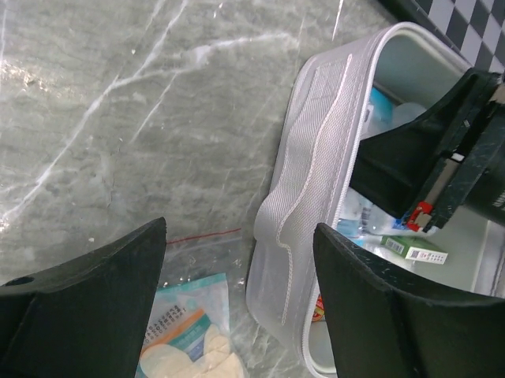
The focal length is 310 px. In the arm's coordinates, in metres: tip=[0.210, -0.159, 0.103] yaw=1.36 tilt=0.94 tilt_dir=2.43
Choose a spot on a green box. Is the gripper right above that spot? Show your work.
Green box: at (413, 248)
Spot straight below the gripper: (175, 204)
Gap right in the picture ≈ 0.220 m
Gap up in the picture ≈ -0.052 m
Picture right, in the arm's axes = (cos(yaw), sin(yaw)) = (cos(1.36), sin(1.36)) = (0.209, 0.978)
Picture up, in the arm's axes = (-sin(yaw), cos(yaw)) = (-0.978, 0.209)
Move = gap right · picture right + gap up · picture up = 0.220 · (0.209, 0.978) + (-0.052) · (-0.978, 0.209) = (0.097, 0.204) m
New position = tip + move = (0.210, -0.159) + (0.097, 0.204) = (0.307, 0.045) m
Length of the move = √(0.097² + 0.204²) = 0.226 m
Lined up (within 0.02 m)? 0.226 ≥ 0.02, so no
